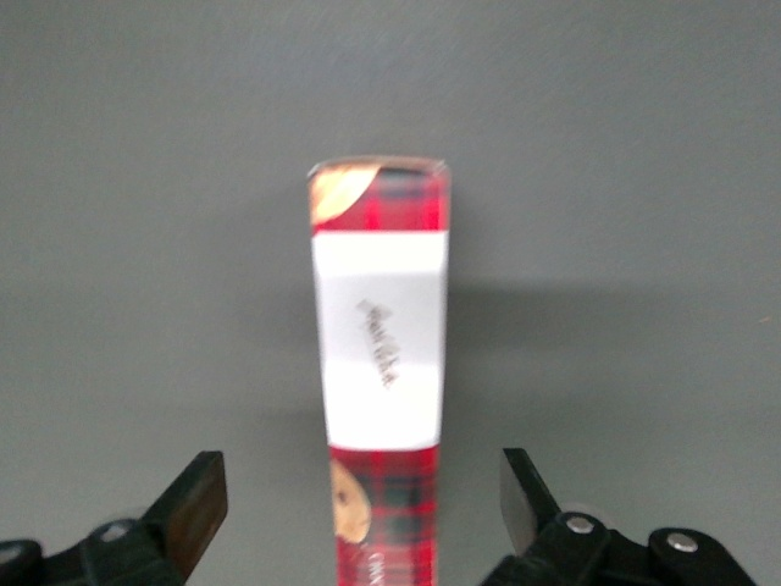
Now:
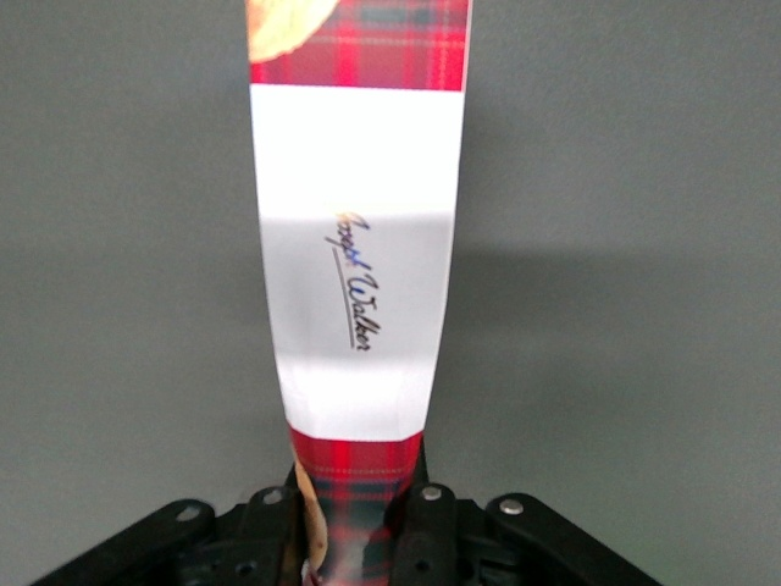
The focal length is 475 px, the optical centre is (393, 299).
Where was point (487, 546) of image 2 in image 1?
on the gripper
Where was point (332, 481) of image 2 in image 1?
moved
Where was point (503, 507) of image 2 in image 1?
on the gripper
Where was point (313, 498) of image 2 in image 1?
on the gripper
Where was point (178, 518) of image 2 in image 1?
on the gripper
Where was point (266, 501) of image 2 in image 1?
on the gripper
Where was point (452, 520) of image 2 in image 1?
on the gripper
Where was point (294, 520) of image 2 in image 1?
on the gripper
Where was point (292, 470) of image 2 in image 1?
on the gripper
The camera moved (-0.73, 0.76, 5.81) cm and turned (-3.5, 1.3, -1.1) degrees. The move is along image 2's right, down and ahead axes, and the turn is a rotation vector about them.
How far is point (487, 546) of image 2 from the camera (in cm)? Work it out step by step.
Match in image 1: it moves with the camera, so can't triangulate
Estimated depth ≈ 10.4 cm
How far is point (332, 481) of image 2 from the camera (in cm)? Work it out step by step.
Match in image 1: it moved, so can't triangulate
Estimated depth ≈ 11.4 cm
